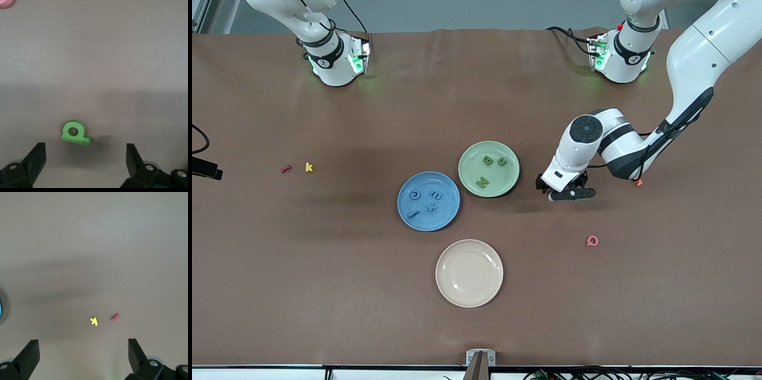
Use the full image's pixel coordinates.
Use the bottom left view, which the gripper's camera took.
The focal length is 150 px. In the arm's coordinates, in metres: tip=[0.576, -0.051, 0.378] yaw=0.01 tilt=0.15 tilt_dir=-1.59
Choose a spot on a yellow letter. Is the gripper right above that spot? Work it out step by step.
Yellow letter: pixel (92, 320)
Spot straight below the gripper: (89, 275)
Gap right in the image ≈ 0.009 m
Gap up in the image ≈ -0.173 m
Image right, in the arm's axes = (cos(yaw), sin(yaw)) = (cos(0.01), sin(0.01)) = (1.000, 0.010)
Image up, in the arm's axes = (-sin(yaw), cos(yaw)) = (-0.010, 1.000)
Move = gap right × image right + gap up × image up = 0.009 × (1.000, 0.010) + (-0.173) × (-0.010, 1.000) = (0.011, -0.173) m
Goal = tip + move = (0.576, -0.051) + (0.011, -0.173) = (0.587, -0.224) m
Distance to move = √(0.011² + (-0.173)²) = 0.173 m
Lined up (within 0.02 m)? 0.173 ≥ 0.02, so no
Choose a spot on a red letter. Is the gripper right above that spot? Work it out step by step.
Red letter: pixel (115, 317)
Spot straight below the gripper: (89, 275)
Gap right in the image ≈ 0.094 m
Gap up in the image ≈ -0.162 m
Image right, in the arm's axes = (cos(yaw), sin(yaw)) = (cos(0.01), sin(0.01)) = (1.000, 0.010)
Image up, in the arm's axes = (-sin(yaw), cos(yaw)) = (-0.010, 1.000)
Move = gap right × image right + gap up × image up = 0.094 × (1.000, 0.010) + (-0.162) × (-0.010, 1.000) = (0.096, -0.161) m
Goal = tip + move = (0.576, -0.051) + (0.096, -0.161) = (0.672, -0.212) m
Distance to move = √(0.096² + (-0.161)²) = 0.187 m
Lined up (within 0.02 m)? 0.187 ≥ 0.02, so no
